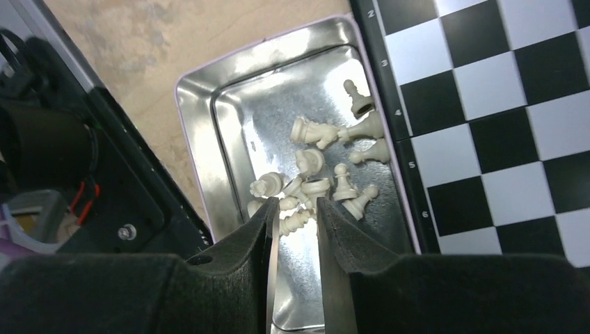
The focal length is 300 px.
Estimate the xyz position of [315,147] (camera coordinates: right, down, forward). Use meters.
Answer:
(0.010, -0.017, 0.212)

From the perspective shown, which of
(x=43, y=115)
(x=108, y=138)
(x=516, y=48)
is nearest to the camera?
(x=516, y=48)

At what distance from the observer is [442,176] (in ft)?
0.597

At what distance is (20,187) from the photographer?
0.184m

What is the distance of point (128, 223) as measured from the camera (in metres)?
0.243

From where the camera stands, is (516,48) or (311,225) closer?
(516,48)

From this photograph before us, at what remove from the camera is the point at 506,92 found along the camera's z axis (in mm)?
170

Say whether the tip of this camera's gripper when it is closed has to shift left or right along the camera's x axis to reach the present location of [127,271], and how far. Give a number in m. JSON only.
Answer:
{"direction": "left", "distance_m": 0.017}

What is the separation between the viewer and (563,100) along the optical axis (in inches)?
6.47

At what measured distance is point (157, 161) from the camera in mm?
249

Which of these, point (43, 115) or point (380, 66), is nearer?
point (380, 66)

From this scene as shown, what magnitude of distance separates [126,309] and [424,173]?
180 millimetres

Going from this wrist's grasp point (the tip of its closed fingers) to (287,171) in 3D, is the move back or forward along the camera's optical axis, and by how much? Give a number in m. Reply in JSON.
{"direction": "forward", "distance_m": 0.068}

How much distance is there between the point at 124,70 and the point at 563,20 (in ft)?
0.986

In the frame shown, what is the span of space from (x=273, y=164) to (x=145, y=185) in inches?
4.16

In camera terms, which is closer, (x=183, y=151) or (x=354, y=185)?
(x=354, y=185)

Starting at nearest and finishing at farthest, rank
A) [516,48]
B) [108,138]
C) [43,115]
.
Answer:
[516,48], [43,115], [108,138]

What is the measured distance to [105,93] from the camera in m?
0.253

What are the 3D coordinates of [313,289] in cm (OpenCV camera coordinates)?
(0.9, 8.5, 21.9)

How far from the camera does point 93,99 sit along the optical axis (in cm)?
25.1

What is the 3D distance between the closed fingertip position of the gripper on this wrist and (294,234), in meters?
0.077

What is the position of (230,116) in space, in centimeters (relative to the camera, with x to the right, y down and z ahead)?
(-5.2, -4.1, 22.4)

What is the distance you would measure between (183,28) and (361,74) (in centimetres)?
14.3

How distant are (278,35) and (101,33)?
18.2 cm

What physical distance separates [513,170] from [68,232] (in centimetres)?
34.4

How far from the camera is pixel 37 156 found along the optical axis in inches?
7.62

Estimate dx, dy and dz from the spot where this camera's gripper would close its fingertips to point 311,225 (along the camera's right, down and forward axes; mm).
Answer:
(9, 23, 67)
